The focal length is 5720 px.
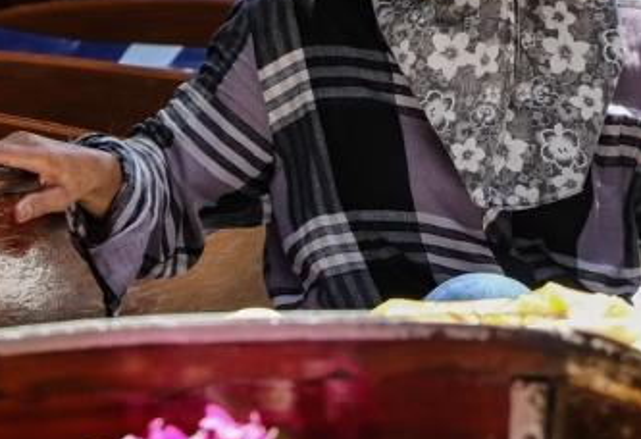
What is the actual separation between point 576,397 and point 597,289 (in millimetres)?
1910

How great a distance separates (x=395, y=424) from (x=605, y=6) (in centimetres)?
194

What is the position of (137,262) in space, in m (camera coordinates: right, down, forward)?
(-0.25, 0.06, 7.92)

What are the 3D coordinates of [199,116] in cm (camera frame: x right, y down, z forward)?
(-17, -15, 818)

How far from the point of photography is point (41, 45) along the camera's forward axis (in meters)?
13.4

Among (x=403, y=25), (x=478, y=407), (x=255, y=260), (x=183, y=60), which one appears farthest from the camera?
(x=183, y=60)

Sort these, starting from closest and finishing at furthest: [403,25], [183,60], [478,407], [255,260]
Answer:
[478,407], [403,25], [255,260], [183,60]

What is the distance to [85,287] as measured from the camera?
9.16m

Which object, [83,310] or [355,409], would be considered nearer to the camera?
[355,409]

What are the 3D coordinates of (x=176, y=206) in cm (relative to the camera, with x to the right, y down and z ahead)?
(-20, -2, 812)

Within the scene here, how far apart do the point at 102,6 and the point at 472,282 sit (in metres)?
6.85

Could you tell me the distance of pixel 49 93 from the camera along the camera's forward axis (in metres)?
11.9

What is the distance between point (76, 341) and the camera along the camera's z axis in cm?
622

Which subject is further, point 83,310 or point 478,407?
point 83,310

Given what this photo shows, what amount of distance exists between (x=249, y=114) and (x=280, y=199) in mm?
152

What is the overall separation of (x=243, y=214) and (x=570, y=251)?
54cm

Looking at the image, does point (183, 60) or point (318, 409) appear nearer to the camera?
point (318, 409)

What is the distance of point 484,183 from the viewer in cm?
796

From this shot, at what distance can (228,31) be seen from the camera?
8.25 m

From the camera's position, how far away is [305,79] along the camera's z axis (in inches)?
319

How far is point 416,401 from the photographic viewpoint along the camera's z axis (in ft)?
20.5

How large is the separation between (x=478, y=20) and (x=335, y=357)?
1.92m

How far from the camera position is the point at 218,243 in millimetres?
10089
